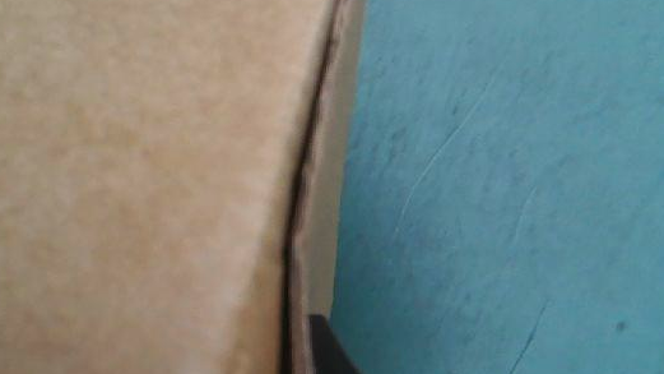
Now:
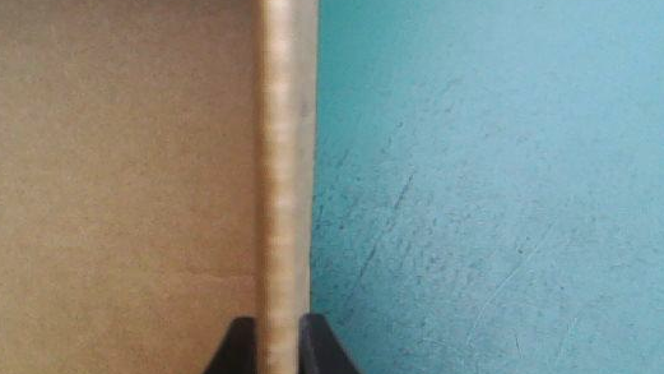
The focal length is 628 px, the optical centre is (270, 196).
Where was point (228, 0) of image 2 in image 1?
out of view
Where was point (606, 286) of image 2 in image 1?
[572, 142]
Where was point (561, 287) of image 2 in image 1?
[515, 151]
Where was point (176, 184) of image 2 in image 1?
out of view
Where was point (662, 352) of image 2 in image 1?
[645, 220]
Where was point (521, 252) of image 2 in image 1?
[463, 109]
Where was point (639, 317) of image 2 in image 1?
[615, 177]
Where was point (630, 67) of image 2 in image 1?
out of view
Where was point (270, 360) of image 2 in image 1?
moved
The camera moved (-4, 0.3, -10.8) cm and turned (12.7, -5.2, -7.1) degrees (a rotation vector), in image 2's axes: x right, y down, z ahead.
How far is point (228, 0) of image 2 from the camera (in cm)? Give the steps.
Match in image 1: out of view, so can't triangulate
Estimated depth ≈ 17.7 cm
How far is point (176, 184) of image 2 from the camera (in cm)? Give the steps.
Match in image 1: out of view, so can't triangulate
Estimated depth ≈ 18.7 cm
